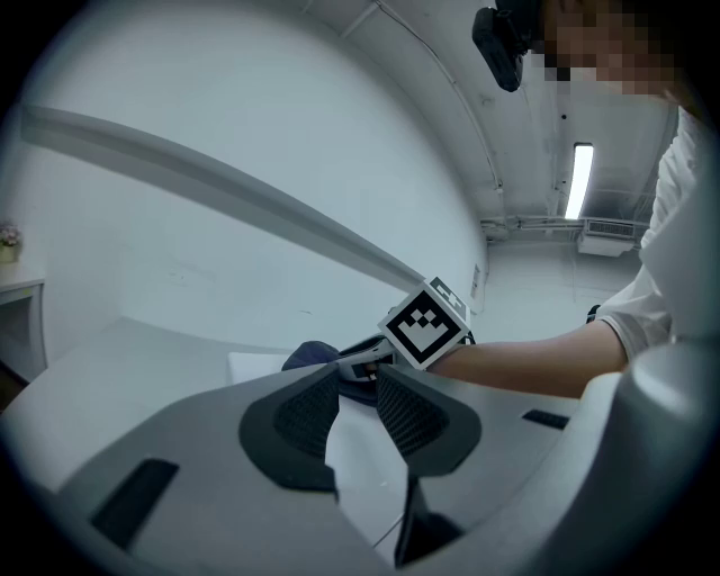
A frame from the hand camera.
Operator: Find the distance between the cloth seen at (309, 357) and the camera. (in centimeters) Number only.
Robot: 24.1
Operator: How far is it from the cloth seen at (309, 357) over to the spot at (477, 327), in centimeters? Number only.
Robot: 357.5
Operator: Estimate the camera's range to the spot at (369, 227). (in centimeters) Number only.
Robot: 98.6
Operator: What distance separates the spot at (506, 339) from the camera, in centimeters? Number only.
Robot: 241.0
Operator: How far does the spot at (242, 199) lie from the point of view of this shot, in centimeters? Number only.
Robot: 66.6
Operator: So how far away from us is the spot at (477, 327) in this picture, in centimeters? Number only.
Robot: 285.4
